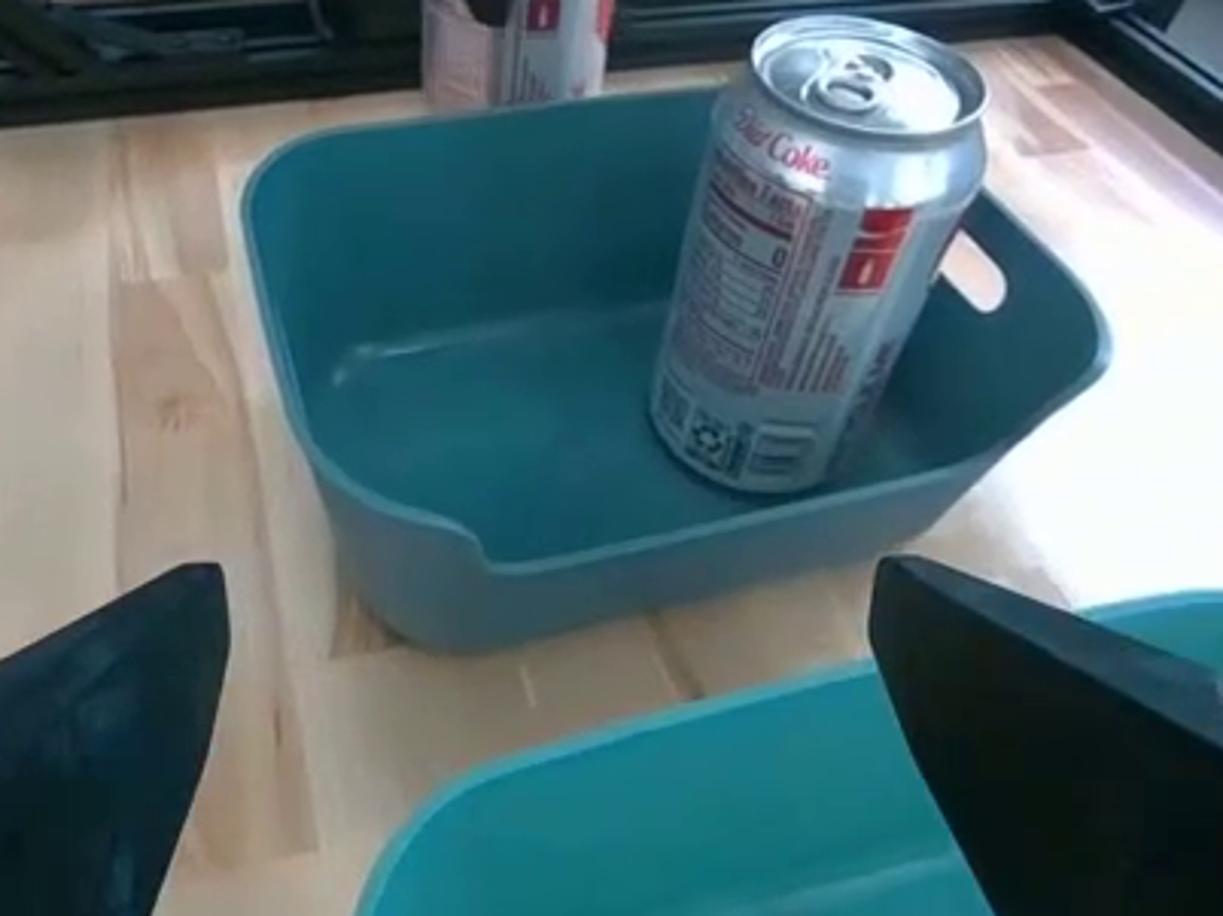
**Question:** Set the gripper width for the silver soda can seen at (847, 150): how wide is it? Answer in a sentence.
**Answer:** My estimate is 0.064 m.

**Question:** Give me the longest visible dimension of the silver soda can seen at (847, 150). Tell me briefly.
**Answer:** around 0.126 m

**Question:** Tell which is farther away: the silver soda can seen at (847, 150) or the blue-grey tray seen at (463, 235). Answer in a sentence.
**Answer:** It's the blue-grey tray.

